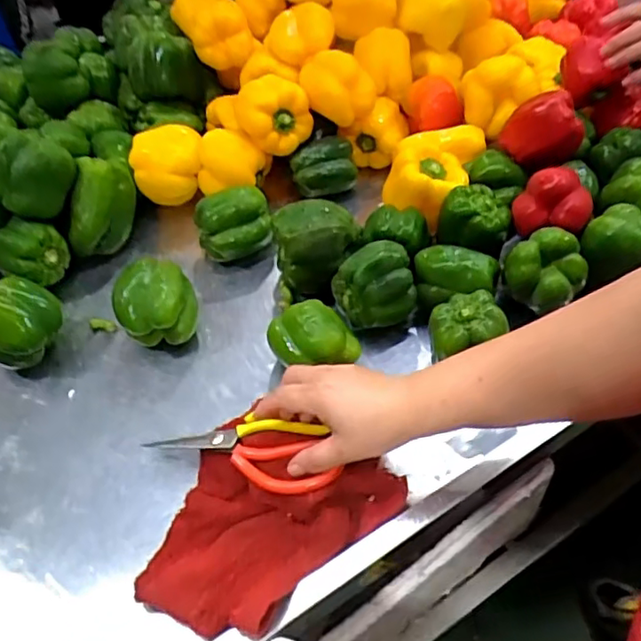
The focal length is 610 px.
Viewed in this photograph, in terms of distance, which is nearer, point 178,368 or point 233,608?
point 233,608

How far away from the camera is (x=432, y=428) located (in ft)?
1.52

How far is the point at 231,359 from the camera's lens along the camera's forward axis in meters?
0.65

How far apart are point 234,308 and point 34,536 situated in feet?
0.98

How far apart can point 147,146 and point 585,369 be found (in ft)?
1.79

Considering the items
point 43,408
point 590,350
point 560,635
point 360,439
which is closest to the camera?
point 590,350

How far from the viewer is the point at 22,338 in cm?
60.5

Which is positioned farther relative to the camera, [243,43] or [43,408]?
[243,43]

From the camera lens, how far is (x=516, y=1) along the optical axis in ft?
3.21

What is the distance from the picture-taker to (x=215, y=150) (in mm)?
729

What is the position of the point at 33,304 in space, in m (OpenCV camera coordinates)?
(-0.290, -0.016, 0.611)

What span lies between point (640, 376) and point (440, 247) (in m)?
0.26

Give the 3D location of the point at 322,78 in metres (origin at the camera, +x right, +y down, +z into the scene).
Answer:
(0.003, -0.284, 0.710)

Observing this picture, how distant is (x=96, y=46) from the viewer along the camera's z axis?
878mm

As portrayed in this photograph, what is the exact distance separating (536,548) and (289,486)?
0.72 m

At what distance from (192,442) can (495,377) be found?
0.28m

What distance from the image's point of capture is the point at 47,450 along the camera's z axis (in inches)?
22.66

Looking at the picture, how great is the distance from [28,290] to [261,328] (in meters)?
0.24

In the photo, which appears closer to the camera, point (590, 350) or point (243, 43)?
point (590, 350)

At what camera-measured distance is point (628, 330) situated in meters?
0.41

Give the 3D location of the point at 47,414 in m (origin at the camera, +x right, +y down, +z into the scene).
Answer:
(-0.271, 0.093, 0.602)

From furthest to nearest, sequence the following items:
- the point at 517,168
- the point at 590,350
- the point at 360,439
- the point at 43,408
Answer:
the point at 517,168
the point at 43,408
the point at 360,439
the point at 590,350

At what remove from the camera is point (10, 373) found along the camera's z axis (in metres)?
0.63
